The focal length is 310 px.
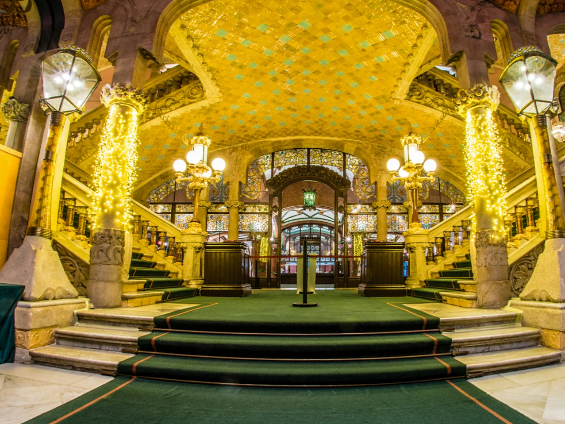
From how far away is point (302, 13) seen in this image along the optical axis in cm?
705

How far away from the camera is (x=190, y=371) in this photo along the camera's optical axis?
2563 mm

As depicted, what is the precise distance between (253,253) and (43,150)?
7.70 meters

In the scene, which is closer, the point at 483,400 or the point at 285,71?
the point at 483,400

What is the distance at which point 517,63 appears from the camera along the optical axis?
3819mm

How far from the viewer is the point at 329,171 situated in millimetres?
11706

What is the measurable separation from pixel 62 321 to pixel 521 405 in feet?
14.3

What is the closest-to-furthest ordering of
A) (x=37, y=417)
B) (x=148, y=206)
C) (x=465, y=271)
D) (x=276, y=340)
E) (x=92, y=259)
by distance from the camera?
(x=37, y=417), (x=276, y=340), (x=92, y=259), (x=465, y=271), (x=148, y=206)

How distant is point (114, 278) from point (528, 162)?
10.8 meters

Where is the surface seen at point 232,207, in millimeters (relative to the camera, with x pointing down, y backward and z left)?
(-170, -11697, 1847)

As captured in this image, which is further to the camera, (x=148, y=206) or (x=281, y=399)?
(x=148, y=206)

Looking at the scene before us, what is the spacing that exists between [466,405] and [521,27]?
6.33 metres

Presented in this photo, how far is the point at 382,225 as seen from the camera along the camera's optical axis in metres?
11.4

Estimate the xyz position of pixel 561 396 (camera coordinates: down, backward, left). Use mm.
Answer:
(1333, -2108, -2014)

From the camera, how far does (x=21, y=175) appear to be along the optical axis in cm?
519

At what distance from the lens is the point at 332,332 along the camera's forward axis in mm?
3073

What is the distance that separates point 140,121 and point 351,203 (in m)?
8.42

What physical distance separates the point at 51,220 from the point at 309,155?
949 cm

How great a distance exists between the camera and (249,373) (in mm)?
2467

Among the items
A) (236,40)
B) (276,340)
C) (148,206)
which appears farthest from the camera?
(148,206)

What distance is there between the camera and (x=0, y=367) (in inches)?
119

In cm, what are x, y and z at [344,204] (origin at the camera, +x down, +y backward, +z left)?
(-29, -1171, -240)

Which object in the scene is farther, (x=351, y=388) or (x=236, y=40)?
(x=236, y=40)
